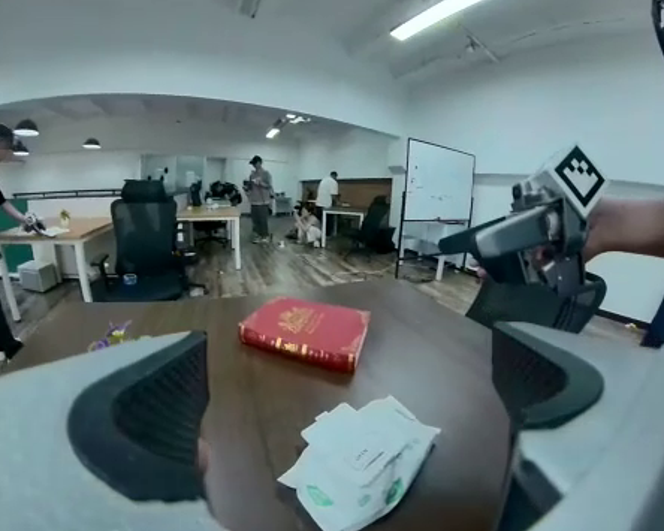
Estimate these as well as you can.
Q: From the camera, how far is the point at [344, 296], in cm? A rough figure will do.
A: The depth is 79 centimetres.
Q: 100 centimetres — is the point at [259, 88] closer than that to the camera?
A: no
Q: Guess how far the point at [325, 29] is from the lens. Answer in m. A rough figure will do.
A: Approximately 2.14 metres.
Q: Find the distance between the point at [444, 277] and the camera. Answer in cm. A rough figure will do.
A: It's roughly 302 centimetres from the lens.
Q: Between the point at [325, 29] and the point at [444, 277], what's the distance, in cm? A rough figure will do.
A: The distance is about 402 centimetres.
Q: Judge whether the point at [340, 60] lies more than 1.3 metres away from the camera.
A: yes
